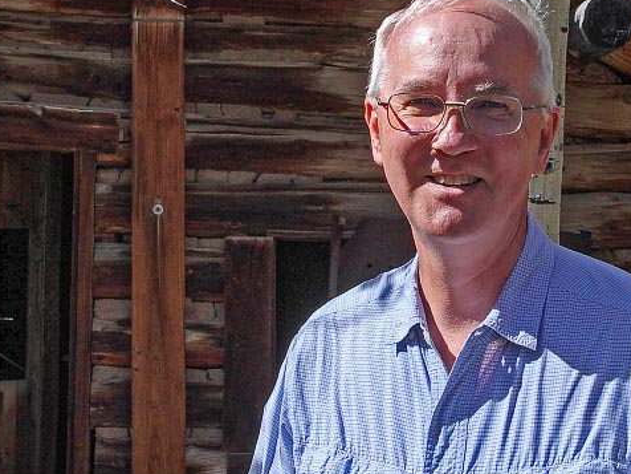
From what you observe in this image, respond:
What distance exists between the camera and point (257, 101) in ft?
20.7

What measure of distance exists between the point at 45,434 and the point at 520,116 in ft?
19.0

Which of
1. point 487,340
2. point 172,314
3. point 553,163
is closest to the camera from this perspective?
point 487,340

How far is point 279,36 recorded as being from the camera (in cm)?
635

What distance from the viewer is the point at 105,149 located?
20.2 feet

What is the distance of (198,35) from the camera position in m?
6.30

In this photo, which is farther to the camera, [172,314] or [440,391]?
[172,314]

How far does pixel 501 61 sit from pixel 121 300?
15.1 ft

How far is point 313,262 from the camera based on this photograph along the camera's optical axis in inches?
273

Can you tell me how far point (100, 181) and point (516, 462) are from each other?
4.74m

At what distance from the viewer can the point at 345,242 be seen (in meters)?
6.41

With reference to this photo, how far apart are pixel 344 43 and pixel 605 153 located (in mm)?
1483

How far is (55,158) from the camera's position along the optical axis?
23.6 feet

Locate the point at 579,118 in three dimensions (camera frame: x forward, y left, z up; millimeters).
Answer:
(6583, -1375, 610)

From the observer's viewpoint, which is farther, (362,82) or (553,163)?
(362,82)

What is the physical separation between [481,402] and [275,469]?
1.25 feet

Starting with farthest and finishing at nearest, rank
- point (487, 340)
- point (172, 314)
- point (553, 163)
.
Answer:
point (172, 314)
point (553, 163)
point (487, 340)

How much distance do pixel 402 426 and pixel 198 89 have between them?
4.61 meters

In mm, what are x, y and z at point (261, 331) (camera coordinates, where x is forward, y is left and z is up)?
(6287, 251, -447)

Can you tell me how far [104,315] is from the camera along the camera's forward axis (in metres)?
6.25

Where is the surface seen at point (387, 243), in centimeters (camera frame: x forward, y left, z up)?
(642, -36, -3)

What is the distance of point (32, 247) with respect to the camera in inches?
283
